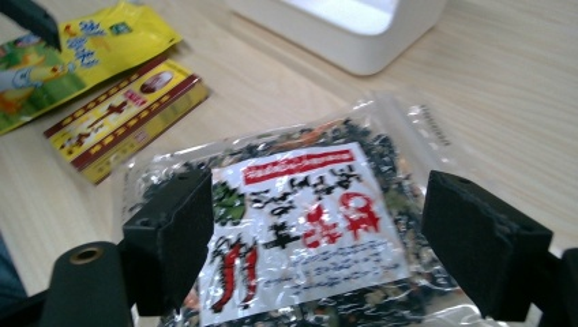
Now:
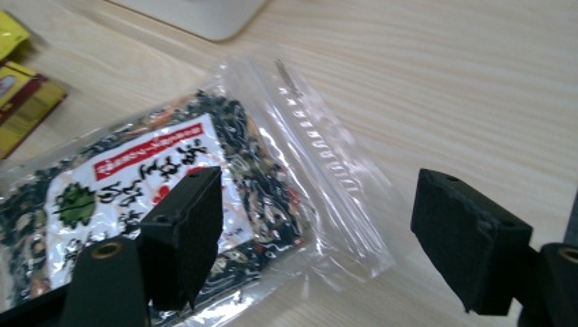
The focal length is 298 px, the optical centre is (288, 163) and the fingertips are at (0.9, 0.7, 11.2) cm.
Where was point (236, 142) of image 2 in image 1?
[388, 176]
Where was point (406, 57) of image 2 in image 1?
[556, 127]
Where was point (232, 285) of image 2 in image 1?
[393, 322]
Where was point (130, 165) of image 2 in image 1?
[280, 176]
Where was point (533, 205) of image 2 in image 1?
out of view
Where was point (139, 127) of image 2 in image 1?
[288, 141]
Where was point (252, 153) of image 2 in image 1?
[406, 191]
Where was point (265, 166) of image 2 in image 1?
[418, 207]
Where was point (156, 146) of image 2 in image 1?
[306, 163]
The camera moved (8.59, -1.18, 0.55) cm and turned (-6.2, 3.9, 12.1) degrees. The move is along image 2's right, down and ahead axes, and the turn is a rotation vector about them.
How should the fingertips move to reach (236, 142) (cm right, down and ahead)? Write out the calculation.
Same point in image 1: (388, 176)
Lens distortion: small
With the camera's turn undone = (388, 176) rotated by (6.2, -3.9, -12.1) degrees = (364, 125)
Disparity in x = 364 - 236 = 128 px
Pixels from centre = 364 - 288 = 76 px
Depth = (focal length * move right - pixels from centre * move ahead) / disparity = (298 * 8.59 - 76 * 0.55) / 128 = (2559.82 - 41.8) / 128 = 2518.02 / 128 = 19.7 cm
Right of the camera = (x - centre x) * depth / focal length = (236 - 288) * 19.7 / 298 = -3.4 cm
Down from the camera = (y - centre y) * depth / focal length = (142 - 163) * 19.7 / 298 = -1.4 cm
From the fingertips = (right, down, depth) - fingertips = (-3.4, -1.4, 19.7) - (0.9, 0.7, 11.2) = (-4.3, -2.1, 8.5) cm
Would the fingertips close on that exact spot? no
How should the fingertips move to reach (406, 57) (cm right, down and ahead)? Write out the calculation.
Same point in image 1: (556, 127)
Lens distortion: small
With the camera's turn undone = (556, 127) rotated by (6.2, -3.9, -12.1) degrees = (512, 45)
Disparity in x = 512 - 406 = 106 px
Pixels from centre = 512 - 288 = 224 px
Depth = (focal length * move right - pixels from centre * move ahead) / disparity = (298 * 8.59 - 224 * 0.55) / 106 = (2559.82 - 123.2) / 106 = 2436.62 / 106 = 23.0 cm
Right of the camera = (x - centre x) * depth / focal length = (406 - 288) * 23.0 / 298 = 9.1 cm
Down from the camera = (y - centre y) * depth / focal length = (57 - 163) * 23.0 / 298 = -8.2 cm
From the fingertips = (right, down, depth) - fingertips = (9.1, -8.2, 23.0) - (0.9, 0.7, 11.2) = (8.2, -8.9, 11.8) cm
Would the fingertips close on that exact spot? no
